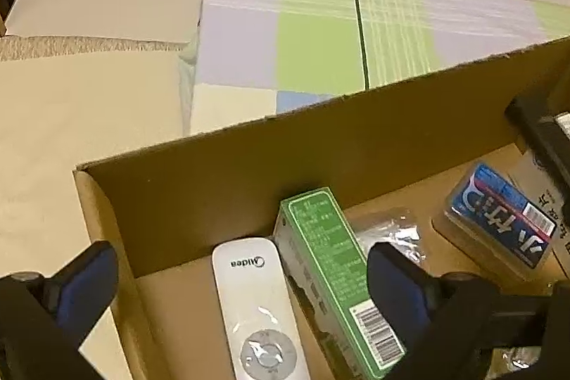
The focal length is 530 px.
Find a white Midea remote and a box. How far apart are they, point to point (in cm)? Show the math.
White Midea remote: pixel (262, 323), depth ≈ 28.7 cm
Box: pixel (325, 133), depth ≈ 26.4 cm
Offset across the image ≈ 11.4 cm
Depth offset = 28.7 - 26.4 = 2.3 cm
Straight-line distance = sqrt(offset across the image^2 + depth offset^2) = sqrt(11.4^2 + 2.3^2) = 11.6 cm
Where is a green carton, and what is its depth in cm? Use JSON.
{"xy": [336, 281], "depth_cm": 26.5}
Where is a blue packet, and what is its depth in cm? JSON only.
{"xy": [497, 224], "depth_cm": 31.8}
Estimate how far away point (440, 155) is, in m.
0.351
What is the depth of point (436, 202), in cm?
36.3
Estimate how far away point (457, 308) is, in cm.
8.4
